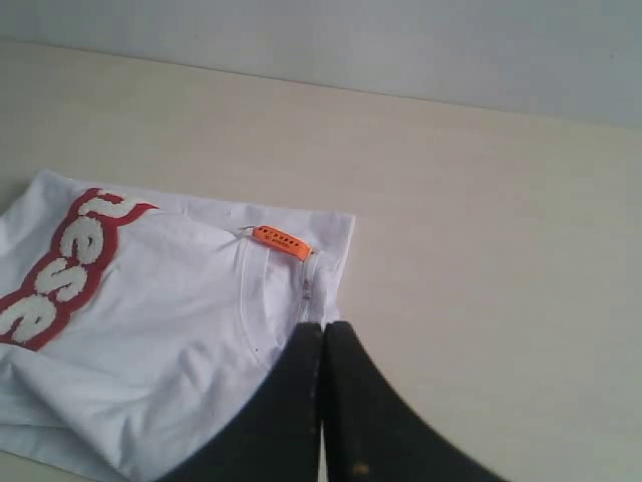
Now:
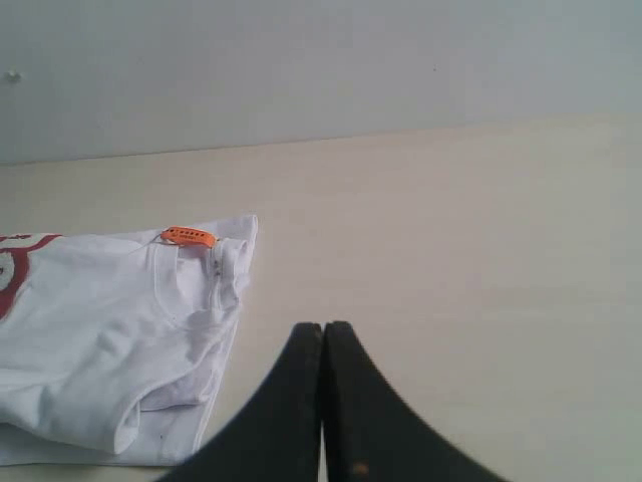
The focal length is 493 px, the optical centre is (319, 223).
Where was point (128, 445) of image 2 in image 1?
out of view
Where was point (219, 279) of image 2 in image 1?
[307, 306]
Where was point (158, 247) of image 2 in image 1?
[249, 245]
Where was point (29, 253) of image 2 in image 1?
[119, 228]
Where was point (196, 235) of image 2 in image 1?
[290, 243]
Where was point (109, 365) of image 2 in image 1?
[190, 399]
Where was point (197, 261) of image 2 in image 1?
[286, 270]
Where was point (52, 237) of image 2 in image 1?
[143, 208]
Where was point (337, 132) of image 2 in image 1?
[461, 103]
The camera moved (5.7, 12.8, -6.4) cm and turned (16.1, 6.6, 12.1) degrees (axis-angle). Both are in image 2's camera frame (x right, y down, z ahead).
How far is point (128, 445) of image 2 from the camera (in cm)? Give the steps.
Match in image 1: out of view, so can't triangulate
Depth ≈ 30.7 cm
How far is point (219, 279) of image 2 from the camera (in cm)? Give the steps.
Match in image 1: (307, 306)
Lens distortion: small
With the camera's turn undone = (307, 306) rotated by (-16.1, -6.6, -12.1) degrees = (281, 467)
Disparity in y = 467 - 279 = 188 px
Pixels from centre = 467 - 223 = 244 px
Depth = (focal length * move down - pixels from centre * move ahead) / disparity = (493 * 12.8 - 244 * (-6.4)) / 188 = (6310.4 - (-1561.6)) / 188 = 7872 / 188 = 41.9 cm
